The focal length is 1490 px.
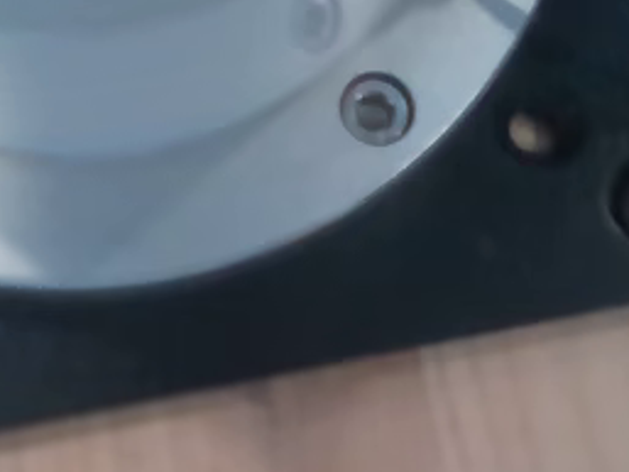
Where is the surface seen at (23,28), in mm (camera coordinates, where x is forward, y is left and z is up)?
(103, 20, 14)

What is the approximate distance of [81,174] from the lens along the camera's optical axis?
13.9cm

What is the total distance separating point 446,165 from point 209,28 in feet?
0.222

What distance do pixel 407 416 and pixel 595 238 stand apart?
33mm

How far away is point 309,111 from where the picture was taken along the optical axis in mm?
141

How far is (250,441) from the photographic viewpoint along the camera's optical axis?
0.599ft

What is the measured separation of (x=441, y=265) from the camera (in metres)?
0.175

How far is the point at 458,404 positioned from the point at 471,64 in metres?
0.043

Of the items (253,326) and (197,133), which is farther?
(253,326)

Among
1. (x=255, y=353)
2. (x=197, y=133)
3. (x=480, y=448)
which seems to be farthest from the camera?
(x=480, y=448)

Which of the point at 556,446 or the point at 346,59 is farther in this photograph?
the point at 556,446

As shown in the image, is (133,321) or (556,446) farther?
(556,446)

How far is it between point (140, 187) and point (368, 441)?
0.054 meters

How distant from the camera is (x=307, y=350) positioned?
0.169m

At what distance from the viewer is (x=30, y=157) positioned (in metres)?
0.133

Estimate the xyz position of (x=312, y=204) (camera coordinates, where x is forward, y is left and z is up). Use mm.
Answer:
(166, 0, 4)

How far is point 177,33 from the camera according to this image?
0.355ft

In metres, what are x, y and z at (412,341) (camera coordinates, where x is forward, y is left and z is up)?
(0.184, -0.012, -0.013)

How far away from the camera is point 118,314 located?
0.165m

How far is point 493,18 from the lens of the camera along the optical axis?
0.565ft

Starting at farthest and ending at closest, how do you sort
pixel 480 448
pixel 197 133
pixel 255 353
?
pixel 480 448, pixel 255 353, pixel 197 133
